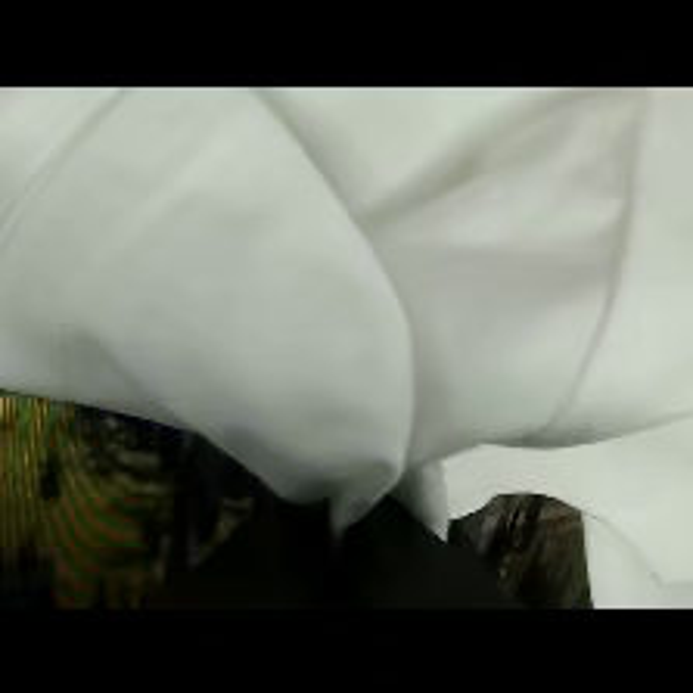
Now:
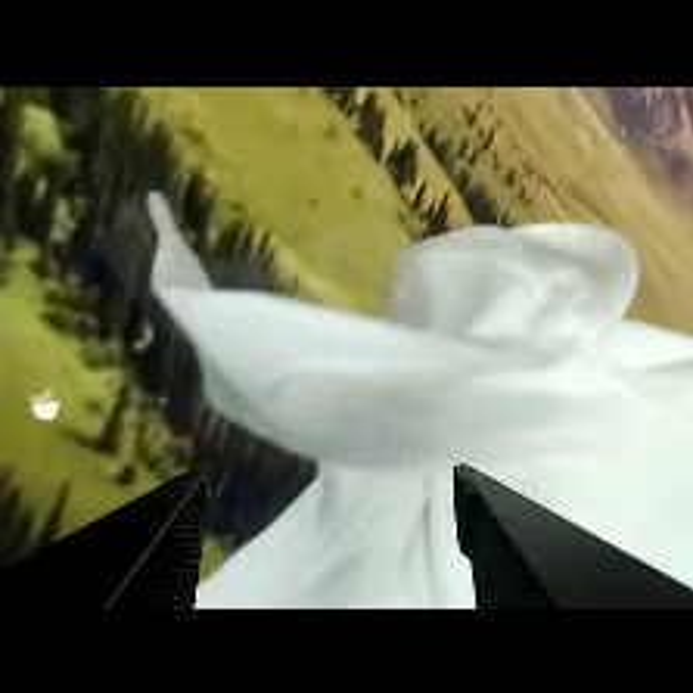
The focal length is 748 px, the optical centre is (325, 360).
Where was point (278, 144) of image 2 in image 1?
out of view
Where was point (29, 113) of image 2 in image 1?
out of view
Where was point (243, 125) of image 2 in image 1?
out of view
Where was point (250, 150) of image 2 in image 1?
out of view
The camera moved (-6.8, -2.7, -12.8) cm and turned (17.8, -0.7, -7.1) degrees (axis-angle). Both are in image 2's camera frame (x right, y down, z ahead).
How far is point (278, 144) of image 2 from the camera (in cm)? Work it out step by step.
In image 1: out of view, so can't triangulate
Estimated depth ≈ 29.8 cm
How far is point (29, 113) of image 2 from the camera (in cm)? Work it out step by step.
In image 1: out of view, so can't triangulate
Estimated depth ≈ 26.3 cm
